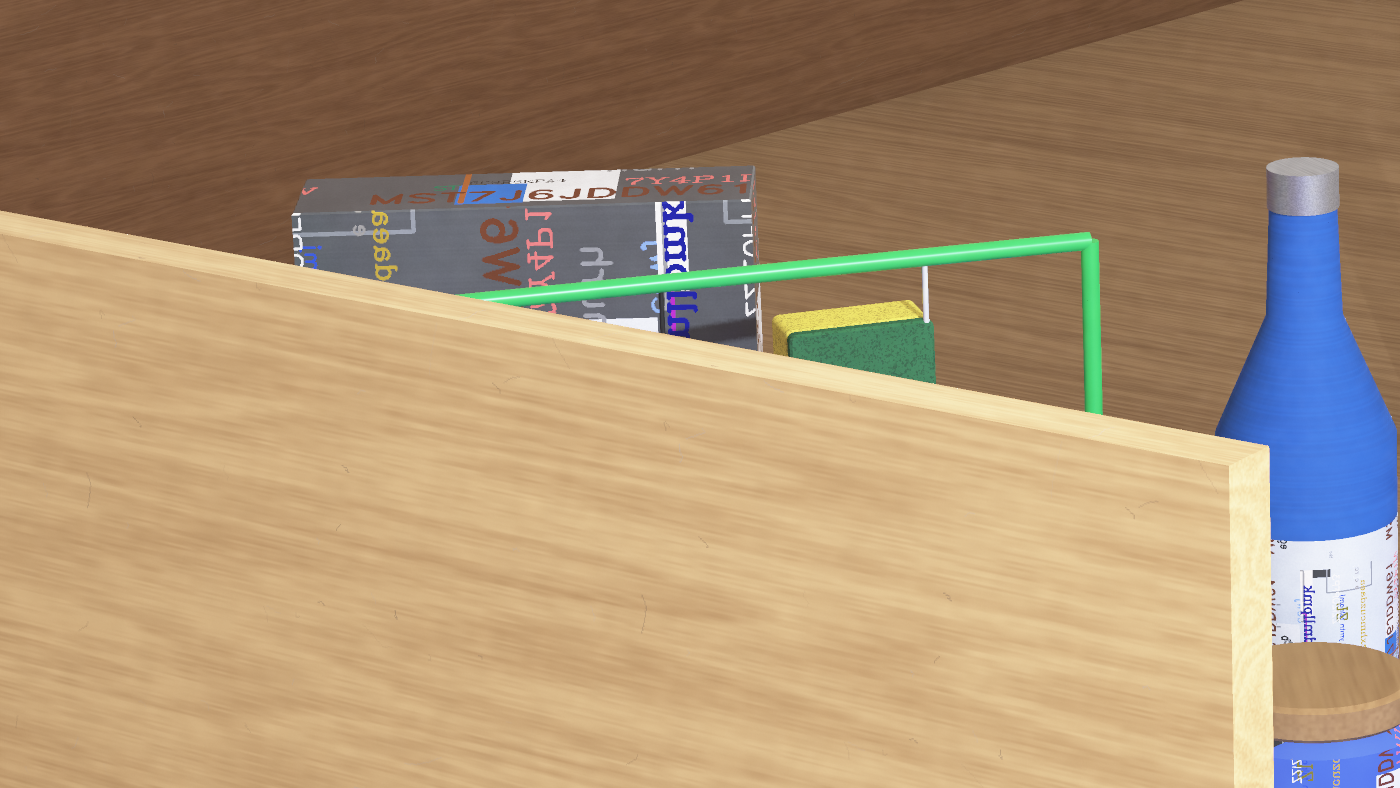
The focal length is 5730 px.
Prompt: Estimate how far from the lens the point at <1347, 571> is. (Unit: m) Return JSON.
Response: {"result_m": 2.39}

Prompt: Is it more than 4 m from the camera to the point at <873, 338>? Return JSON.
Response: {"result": false}

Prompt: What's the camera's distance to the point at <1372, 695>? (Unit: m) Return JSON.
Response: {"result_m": 2.30}

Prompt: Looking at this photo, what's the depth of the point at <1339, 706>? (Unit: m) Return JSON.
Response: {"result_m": 2.29}

